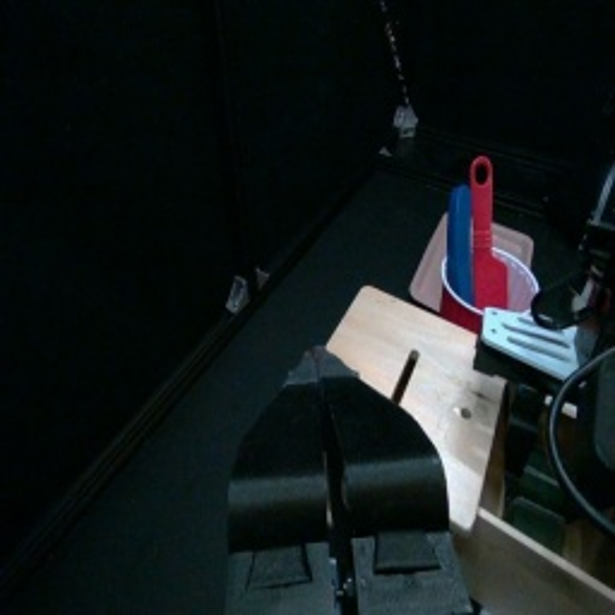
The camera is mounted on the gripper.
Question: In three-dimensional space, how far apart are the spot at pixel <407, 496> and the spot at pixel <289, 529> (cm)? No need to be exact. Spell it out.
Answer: two centimetres

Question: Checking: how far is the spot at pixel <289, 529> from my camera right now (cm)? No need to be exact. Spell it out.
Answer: six centimetres

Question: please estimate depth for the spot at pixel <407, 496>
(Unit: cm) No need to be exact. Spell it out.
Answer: seven centimetres

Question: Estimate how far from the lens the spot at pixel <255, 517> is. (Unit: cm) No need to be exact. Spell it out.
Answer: six centimetres

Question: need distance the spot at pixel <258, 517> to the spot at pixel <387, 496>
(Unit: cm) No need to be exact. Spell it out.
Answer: two centimetres

